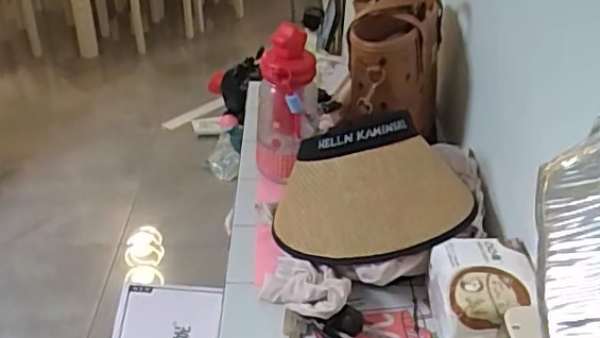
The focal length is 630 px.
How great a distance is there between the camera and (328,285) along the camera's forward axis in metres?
0.636

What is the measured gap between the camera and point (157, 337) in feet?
4.057

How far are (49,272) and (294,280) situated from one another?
1821 millimetres

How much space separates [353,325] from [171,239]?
2004 millimetres

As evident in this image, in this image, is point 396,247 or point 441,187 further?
point 441,187

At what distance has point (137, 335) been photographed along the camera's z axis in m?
1.248

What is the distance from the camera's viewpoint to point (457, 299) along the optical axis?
22.51 inches

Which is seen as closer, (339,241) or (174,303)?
(339,241)

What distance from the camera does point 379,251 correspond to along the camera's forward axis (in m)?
0.635

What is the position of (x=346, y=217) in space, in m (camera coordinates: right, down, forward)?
(0.049, 0.050, 0.661)

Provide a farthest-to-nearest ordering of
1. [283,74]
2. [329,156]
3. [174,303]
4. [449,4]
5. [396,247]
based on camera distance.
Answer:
[174,303] → [449,4] → [283,74] → [329,156] → [396,247]

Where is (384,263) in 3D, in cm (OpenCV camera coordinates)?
(8.5, 9.4, 63.4)

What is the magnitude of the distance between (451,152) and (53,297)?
1.731m

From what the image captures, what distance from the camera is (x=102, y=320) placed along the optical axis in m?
2.015

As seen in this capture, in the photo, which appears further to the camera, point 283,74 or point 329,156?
point 283,74

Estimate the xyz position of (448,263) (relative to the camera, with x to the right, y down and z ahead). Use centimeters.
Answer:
(14.2, 9.0, 60.7)

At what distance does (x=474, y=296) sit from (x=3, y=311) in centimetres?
194.6

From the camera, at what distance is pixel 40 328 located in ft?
6.618

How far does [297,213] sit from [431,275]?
166mm

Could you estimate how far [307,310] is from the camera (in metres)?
0.636

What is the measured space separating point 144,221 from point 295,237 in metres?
2.127

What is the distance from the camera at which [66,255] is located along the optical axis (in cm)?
228.9

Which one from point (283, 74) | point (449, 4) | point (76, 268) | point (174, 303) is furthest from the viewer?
point (76, 268)
